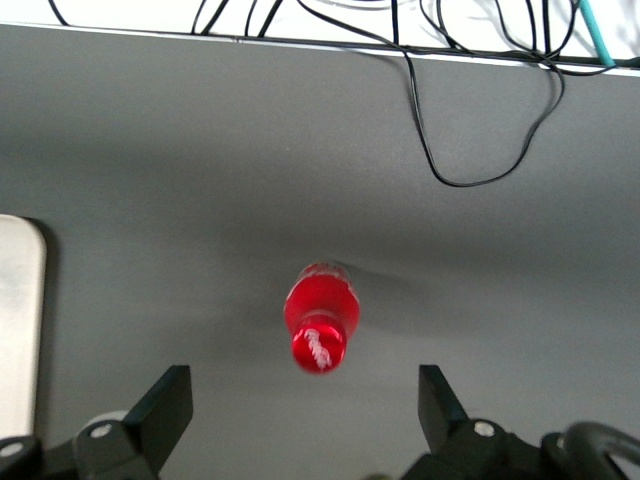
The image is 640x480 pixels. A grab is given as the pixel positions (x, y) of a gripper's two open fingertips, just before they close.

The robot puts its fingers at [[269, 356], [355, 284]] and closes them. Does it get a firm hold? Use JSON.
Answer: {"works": true}

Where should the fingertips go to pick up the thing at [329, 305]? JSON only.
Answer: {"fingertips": [[277, 315], [365, 321]]}

